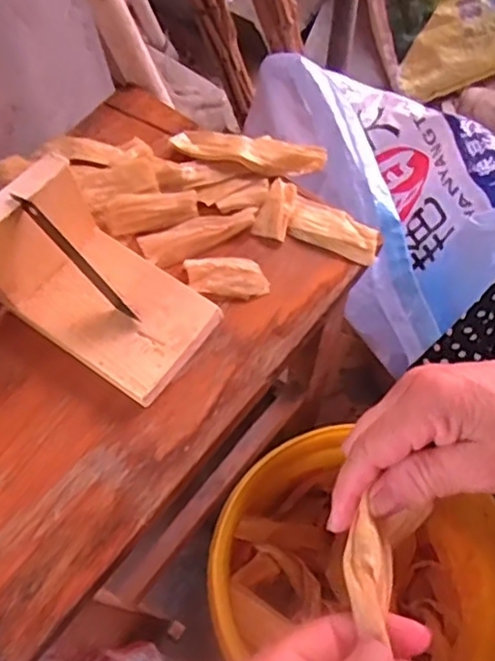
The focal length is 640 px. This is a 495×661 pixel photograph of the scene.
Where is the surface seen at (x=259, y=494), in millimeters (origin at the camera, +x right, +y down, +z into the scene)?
(11, 154, 591)

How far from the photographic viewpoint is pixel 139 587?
1.760ft

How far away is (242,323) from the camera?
41.0cm

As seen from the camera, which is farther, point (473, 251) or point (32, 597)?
point (473, 251)

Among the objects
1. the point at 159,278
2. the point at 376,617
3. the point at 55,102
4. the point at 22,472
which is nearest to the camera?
the point at 376,617

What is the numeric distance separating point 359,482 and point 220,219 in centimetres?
21.6

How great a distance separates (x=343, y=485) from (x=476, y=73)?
35.77 inches

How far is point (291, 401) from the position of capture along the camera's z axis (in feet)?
1.96

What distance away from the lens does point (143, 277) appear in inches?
16.07

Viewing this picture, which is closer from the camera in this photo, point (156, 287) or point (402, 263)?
point (156, 287)

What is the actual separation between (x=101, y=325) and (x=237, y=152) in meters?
0.16

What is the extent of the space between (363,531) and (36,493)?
18.9 centimetres

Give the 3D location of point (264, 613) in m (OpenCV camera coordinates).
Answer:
(0.016, 0.265, 0.588)

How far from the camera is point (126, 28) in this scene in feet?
1.53

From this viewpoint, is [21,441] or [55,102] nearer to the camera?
[21,441]

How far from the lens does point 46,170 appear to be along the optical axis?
369mm

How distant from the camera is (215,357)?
1.304 feet

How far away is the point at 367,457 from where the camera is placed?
0.29 metres

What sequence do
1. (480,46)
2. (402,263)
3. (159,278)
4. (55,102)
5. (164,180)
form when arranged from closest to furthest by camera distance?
(159,278) → (164,180) → (55,102) → (402,263) → (480,46)

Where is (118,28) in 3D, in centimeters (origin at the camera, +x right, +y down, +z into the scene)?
(-9.1, -21.3, 46.4)

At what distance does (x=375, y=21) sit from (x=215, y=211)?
0.76 m

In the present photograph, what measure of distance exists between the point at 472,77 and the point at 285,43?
439 mm

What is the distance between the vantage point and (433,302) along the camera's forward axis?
62.9 cm
